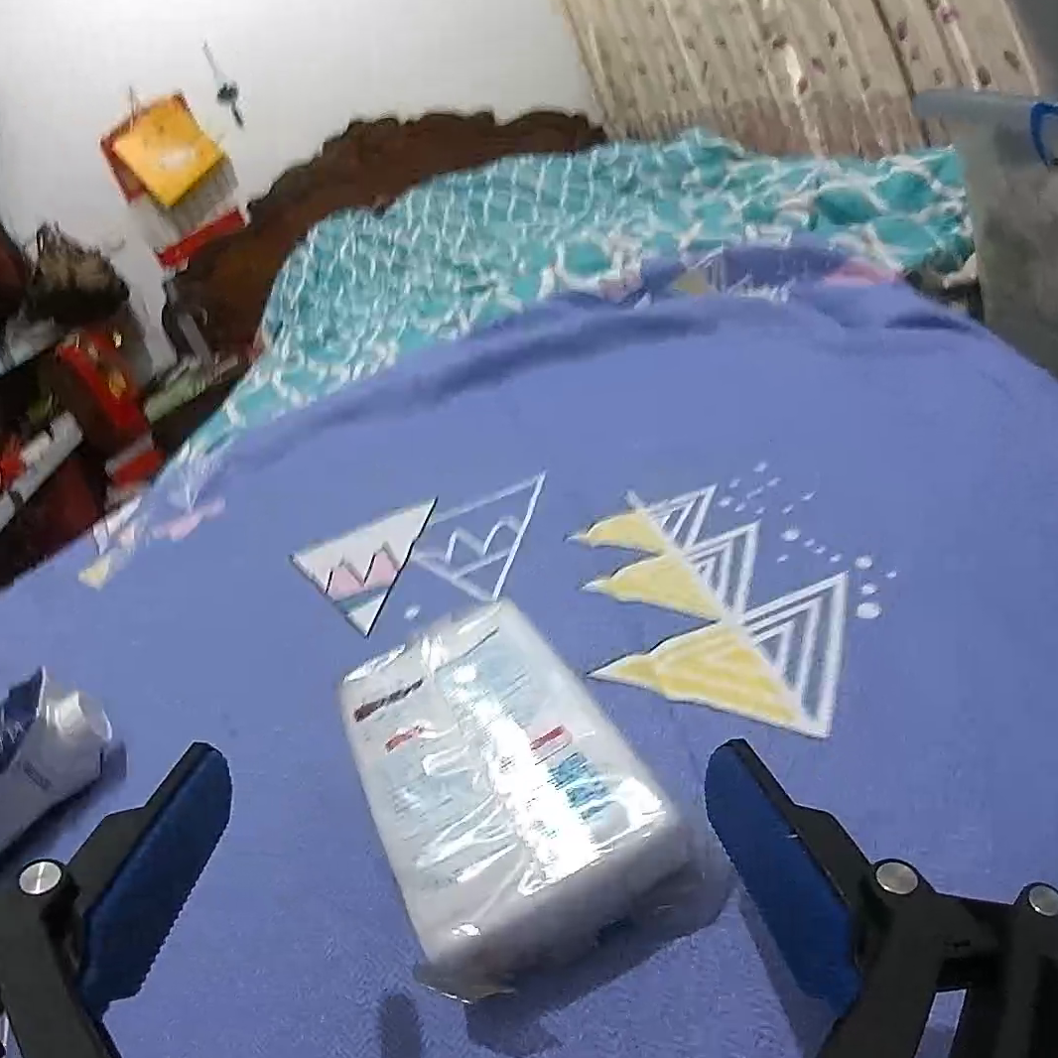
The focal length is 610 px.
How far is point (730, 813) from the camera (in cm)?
10.0
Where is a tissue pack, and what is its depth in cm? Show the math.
Location: (513, 780)
Edges: (386, 854), (611, 723)
Size in the image = sqrt((611 - 386)^2 + (854 - 723)^2) = 260 px
Actual size ≈ 5.9 cm
Distance = focal length * actual size / size in the image = 610 * 5.9 / 260 = 13.8 cm
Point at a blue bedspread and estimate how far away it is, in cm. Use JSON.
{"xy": [964, 745], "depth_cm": 11.9}
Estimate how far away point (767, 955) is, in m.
0.106
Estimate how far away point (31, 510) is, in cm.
142.6
